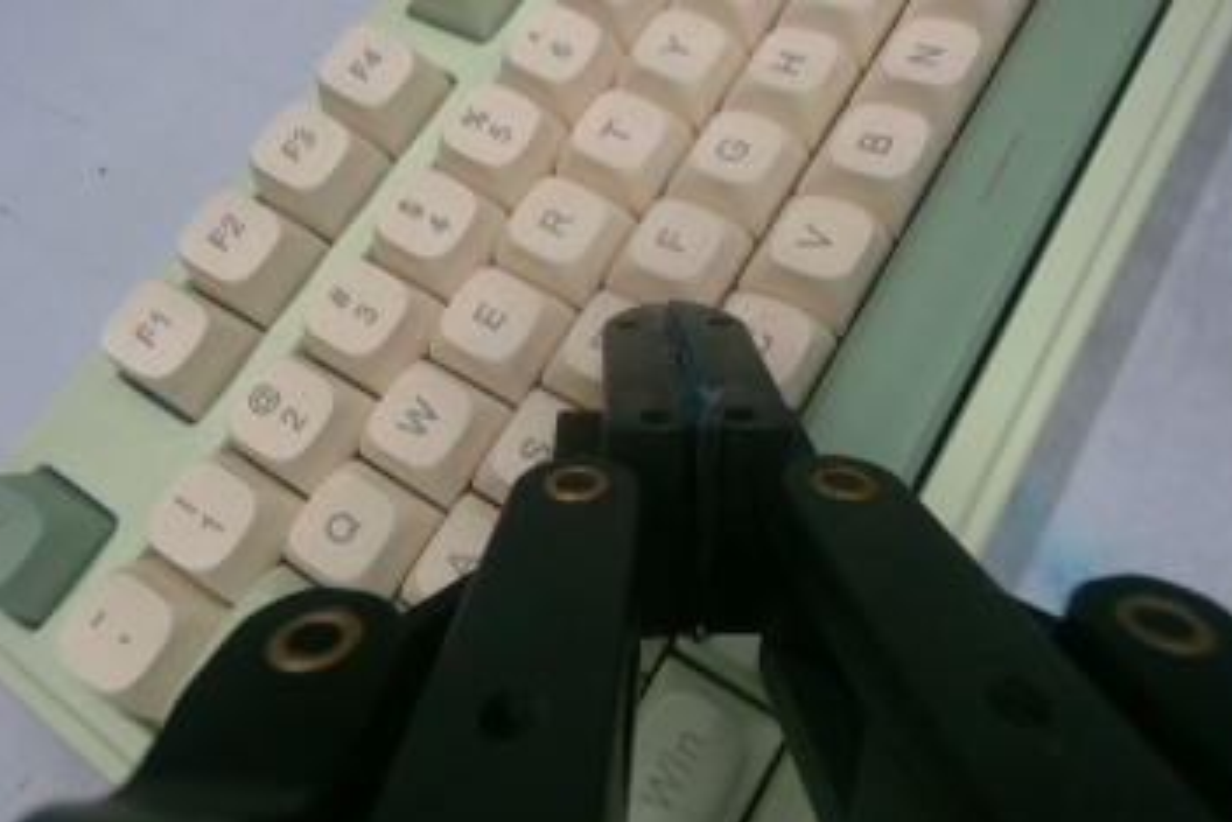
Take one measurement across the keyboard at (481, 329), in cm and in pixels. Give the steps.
True span ≈ 19.3 cm
Edges: (9, 455), (1169, 147)
Span in the image = √((1169 − 9)² + (455 − 147)²) = 1200 px
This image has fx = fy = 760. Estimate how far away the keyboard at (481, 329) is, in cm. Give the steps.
Depth = focal length × true span ÷ span in the image = 760 × 19.3 ÷ 1200 = 12.2 cm
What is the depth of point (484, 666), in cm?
5.6
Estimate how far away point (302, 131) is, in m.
0.128
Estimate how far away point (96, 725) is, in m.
0.108
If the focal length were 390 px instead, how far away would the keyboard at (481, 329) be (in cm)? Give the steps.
Depth = focal length × true span ÷ span in the image = 390 × 19.3 ÷ 1200 = 6.3 cm
